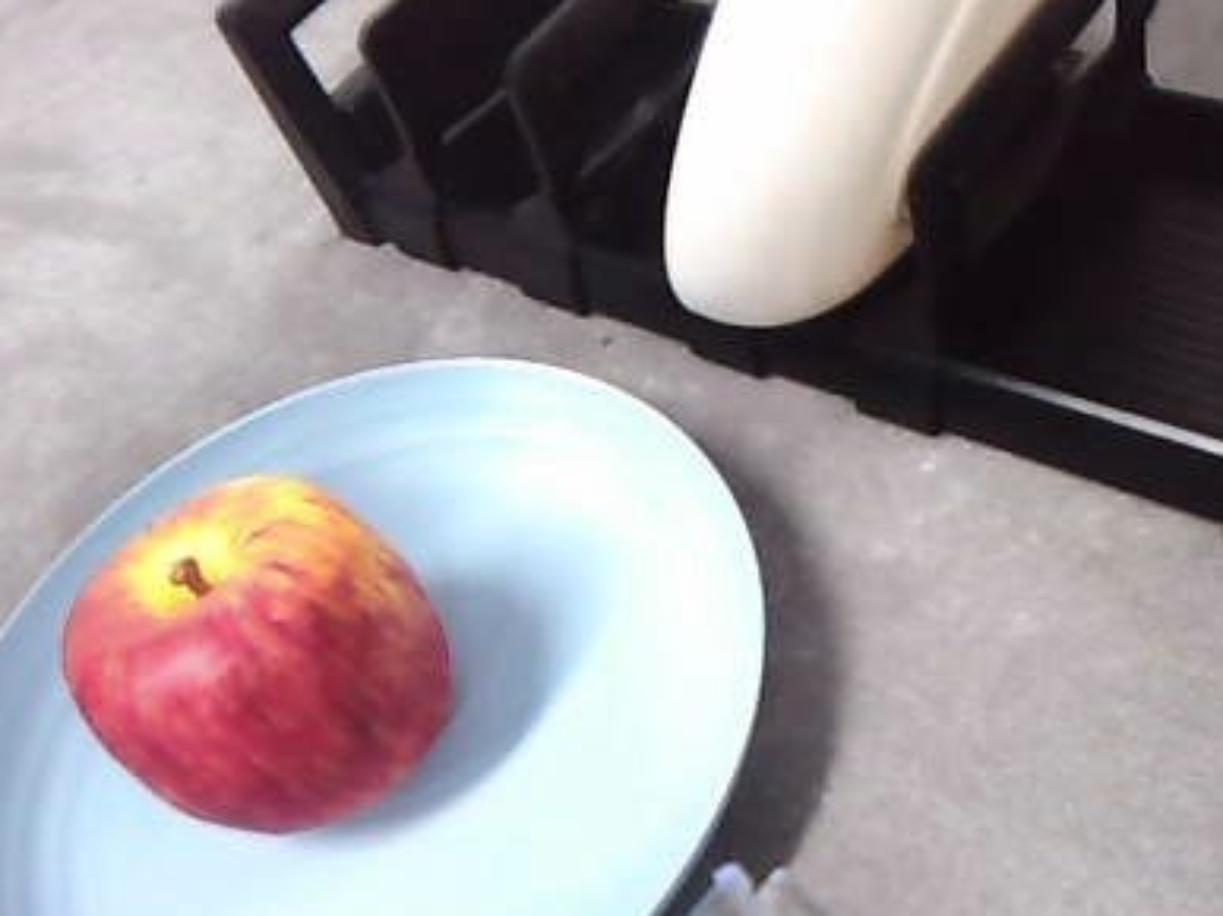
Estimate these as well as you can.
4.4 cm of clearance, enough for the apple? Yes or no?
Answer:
No
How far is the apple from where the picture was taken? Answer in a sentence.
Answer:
The camera is separated from the apple by 27.6 cm.
